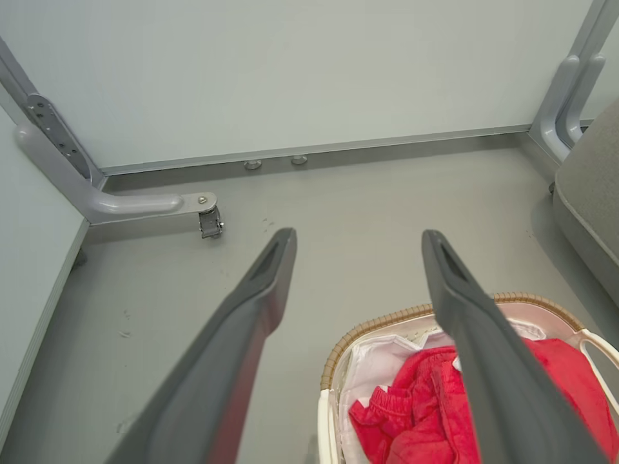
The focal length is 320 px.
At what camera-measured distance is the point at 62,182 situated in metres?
0.494

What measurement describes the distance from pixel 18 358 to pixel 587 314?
2.637 feet

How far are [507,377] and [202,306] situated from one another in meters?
0.531

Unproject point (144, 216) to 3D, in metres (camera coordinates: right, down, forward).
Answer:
(-0.278, -0.028, 0.569)

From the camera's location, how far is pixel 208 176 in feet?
2.415

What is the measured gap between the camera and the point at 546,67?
1.809ft

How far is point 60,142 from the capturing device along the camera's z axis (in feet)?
1.915

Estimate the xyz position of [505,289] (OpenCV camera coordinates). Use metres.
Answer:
(0.333, 0.097, 0.497)

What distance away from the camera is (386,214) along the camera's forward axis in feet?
2.043

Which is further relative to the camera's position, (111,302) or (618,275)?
(111,302)

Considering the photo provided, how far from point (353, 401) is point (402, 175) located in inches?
19.33

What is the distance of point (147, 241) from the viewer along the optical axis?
63.2 centimetres

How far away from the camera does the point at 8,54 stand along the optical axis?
1.539 feet

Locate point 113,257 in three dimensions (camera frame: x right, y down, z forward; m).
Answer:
(-0.353, 0.045, 0.616)

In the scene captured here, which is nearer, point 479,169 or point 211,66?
point 211,66

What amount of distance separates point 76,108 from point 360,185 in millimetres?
524

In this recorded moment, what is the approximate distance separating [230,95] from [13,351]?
46.1 cm

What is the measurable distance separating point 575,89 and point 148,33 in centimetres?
81.2

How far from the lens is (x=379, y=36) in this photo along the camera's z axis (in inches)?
19.41

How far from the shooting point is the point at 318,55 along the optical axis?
20.14 inches

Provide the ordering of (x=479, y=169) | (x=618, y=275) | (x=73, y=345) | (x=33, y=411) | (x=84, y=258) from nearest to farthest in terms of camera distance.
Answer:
(x=618, y=275) < (x=33, y=411) < (x=73, y=345) < (x=84, y=258) < (x=479, y=169)

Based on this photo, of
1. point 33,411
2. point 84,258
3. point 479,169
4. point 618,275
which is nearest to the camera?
point 618,275

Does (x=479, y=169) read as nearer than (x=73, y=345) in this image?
No
